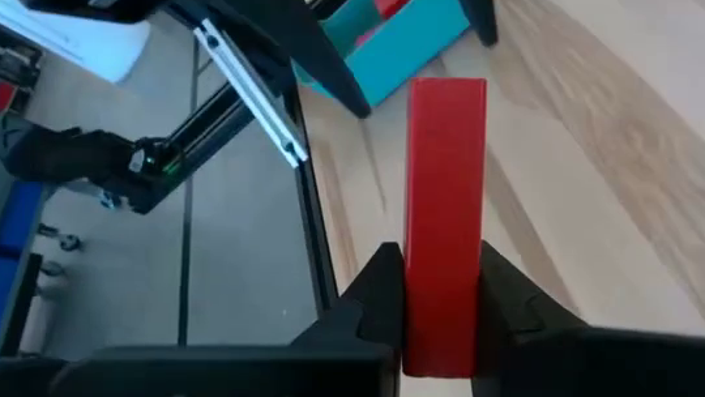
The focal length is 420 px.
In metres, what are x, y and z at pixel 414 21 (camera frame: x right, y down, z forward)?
(0.043, -0.123, 0.289)

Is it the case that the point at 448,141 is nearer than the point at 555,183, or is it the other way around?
the point at 448,141

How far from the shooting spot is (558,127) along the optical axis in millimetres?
239

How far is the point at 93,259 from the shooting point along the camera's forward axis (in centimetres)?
291.4

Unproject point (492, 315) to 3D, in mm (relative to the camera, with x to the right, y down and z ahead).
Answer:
(23, 19, 68)

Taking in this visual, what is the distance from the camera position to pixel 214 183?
2274 mm

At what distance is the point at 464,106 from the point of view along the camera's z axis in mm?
78

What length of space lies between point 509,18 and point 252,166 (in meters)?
1.900

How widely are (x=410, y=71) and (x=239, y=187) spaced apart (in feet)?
6.116

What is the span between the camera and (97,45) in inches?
138.90

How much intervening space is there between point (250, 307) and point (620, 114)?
164.1 centimetres

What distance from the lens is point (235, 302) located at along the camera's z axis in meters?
1.765

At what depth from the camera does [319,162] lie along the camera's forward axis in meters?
0.371

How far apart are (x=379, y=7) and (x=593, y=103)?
198 millimetres

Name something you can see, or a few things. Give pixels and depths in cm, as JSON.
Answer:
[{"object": "teal tray", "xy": [394, 22], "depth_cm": 28.5}, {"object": "red bar", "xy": [447, 218], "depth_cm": 8.0}]

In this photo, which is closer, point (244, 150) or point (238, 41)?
point (238, 41)

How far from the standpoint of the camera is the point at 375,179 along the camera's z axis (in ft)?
1.049

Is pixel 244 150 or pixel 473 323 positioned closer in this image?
pixel 473 323
